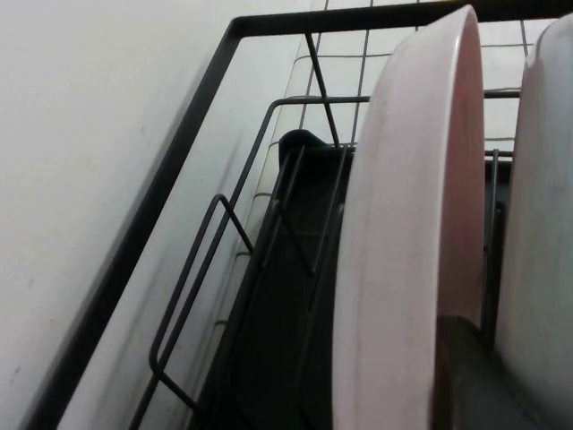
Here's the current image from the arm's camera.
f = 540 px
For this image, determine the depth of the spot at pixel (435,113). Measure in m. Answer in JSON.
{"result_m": 0.105}
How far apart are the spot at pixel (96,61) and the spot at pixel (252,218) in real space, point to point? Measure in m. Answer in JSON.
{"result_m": 0.157}
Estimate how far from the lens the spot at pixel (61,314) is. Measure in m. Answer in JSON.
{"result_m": 0.177}
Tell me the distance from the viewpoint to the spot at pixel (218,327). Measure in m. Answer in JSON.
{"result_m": 0.292}
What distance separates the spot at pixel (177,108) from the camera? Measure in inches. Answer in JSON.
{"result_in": 9.6}
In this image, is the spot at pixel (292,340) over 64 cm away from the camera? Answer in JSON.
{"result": false}
